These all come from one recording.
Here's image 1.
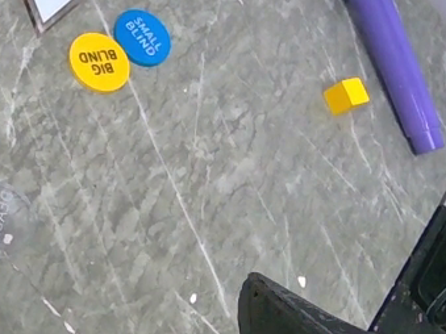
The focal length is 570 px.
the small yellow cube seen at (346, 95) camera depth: 56.3 centimeters
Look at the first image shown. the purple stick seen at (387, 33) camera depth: 62.5 centimeters
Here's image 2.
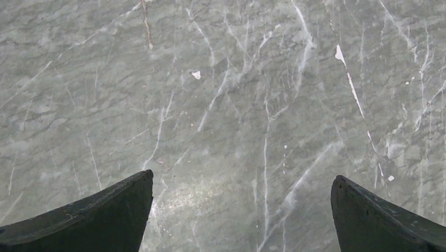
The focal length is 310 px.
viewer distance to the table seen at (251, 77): 37.6 centimeters
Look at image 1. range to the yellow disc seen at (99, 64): 43.3 centimeters
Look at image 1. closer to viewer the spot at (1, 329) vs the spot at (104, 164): The spot at (1, 329)
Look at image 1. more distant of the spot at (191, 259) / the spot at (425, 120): The spot at (425, 120)
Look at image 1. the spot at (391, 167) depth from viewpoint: 59.9 centimeters
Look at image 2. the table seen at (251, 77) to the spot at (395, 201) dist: 22.3 centimeters
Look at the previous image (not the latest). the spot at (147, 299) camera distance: 39.1 centimeters
